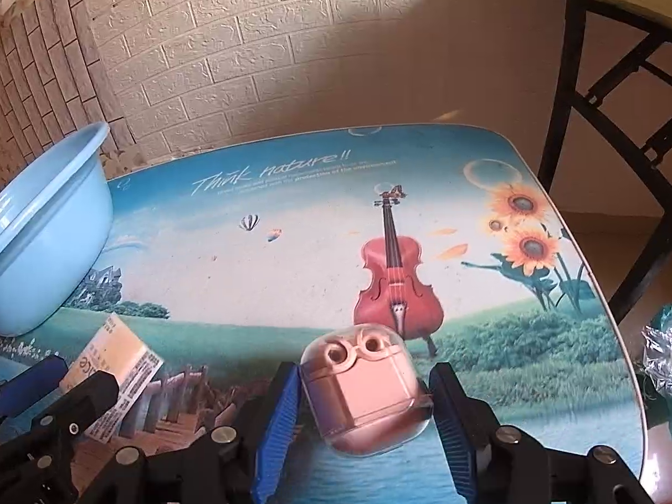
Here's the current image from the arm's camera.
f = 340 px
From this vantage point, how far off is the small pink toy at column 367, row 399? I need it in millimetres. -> 97 millimetres
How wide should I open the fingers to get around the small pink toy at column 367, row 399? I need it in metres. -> 0.035 metres
